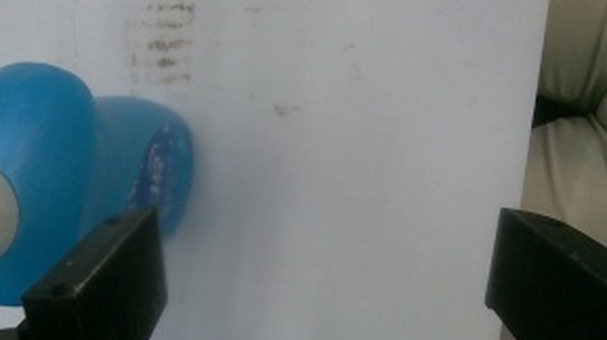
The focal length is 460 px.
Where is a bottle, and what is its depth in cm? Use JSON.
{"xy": [51, 158], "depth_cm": 14.2}
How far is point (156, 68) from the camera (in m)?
0.295
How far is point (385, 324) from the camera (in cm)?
31.1
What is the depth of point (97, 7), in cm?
29.2
